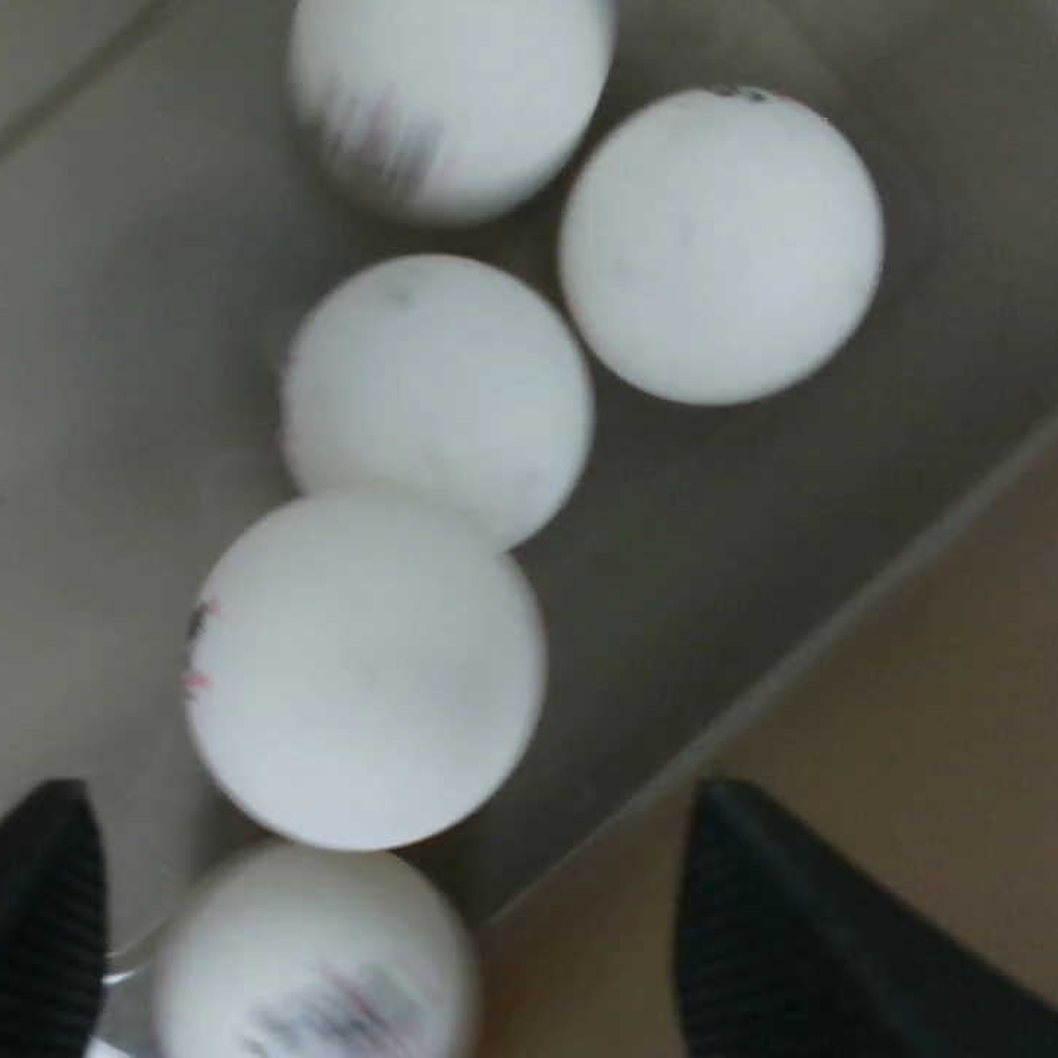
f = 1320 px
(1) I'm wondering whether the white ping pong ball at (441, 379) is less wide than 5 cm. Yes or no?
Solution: yes
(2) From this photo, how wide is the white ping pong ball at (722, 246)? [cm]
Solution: 4.1 cm
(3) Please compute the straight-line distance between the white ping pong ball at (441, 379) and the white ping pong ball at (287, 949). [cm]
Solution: 7.3 cm
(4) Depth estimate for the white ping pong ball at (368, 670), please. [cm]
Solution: 15.8 cm
